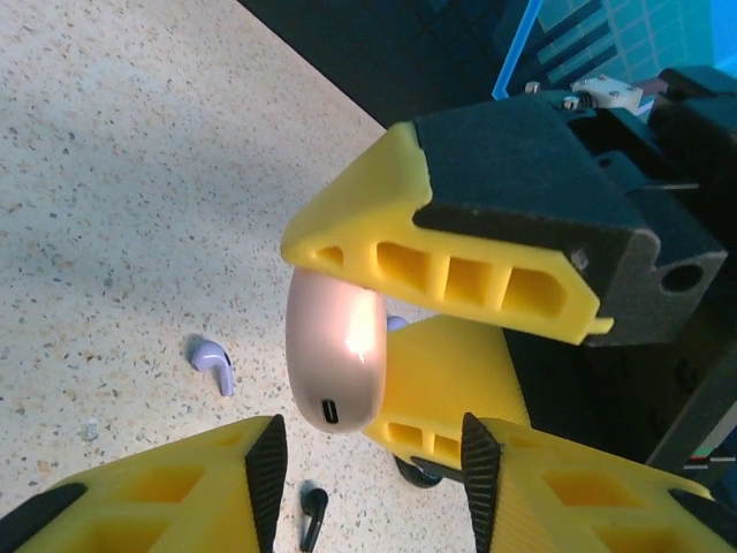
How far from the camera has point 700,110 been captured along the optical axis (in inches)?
3.37

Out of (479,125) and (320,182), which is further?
(320,182)

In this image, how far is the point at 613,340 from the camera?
7.9 cm

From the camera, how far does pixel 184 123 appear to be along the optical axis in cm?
30.8

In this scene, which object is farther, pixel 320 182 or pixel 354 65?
pixel 354 65

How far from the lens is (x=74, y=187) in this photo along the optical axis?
0.223 meters

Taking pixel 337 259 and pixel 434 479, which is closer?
pixel 337 259

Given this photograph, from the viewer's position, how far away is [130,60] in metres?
0.292

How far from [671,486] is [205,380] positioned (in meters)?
0.216

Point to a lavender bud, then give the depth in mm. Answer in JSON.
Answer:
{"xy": [213, 361], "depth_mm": 233}

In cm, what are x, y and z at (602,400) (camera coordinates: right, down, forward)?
(6.2, 3.3, 11.8)

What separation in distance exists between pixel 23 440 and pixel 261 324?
0.454ft

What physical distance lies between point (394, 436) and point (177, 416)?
135mm

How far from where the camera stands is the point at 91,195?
0.229 meters

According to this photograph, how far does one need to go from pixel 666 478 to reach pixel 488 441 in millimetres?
27

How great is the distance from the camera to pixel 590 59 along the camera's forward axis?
595 millimetres

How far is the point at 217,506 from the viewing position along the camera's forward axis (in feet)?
0.204

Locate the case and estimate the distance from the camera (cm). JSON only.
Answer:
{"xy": [335, 358], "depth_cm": 9.3}

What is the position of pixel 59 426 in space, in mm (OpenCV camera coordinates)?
(-122, 60, 175)
